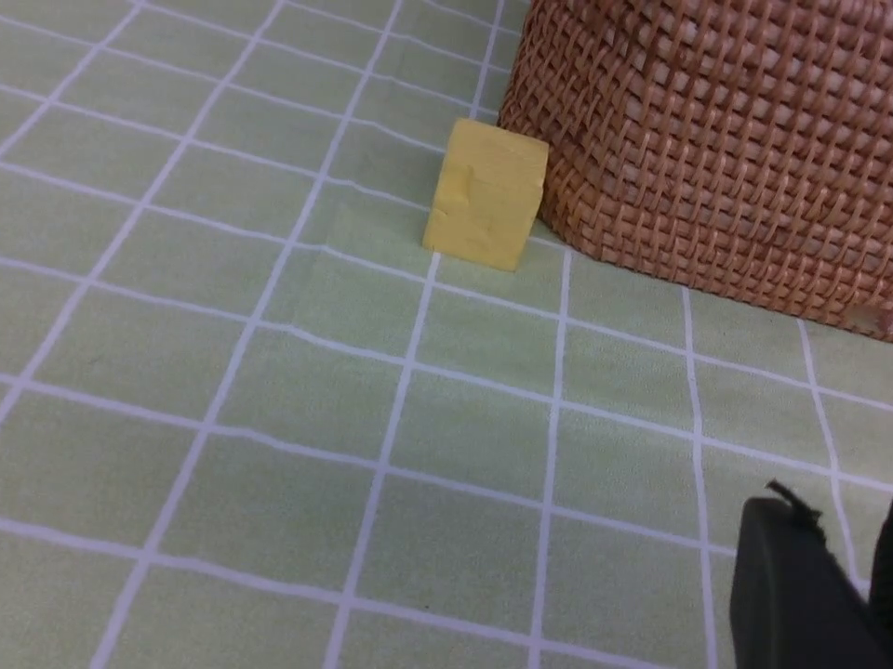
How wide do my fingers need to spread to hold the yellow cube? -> ~3.3 cm.
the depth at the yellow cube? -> ~27.2 cm.
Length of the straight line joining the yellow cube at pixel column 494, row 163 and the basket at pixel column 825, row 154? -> ~10.6 cm.
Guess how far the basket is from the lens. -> ~27.0 cm.
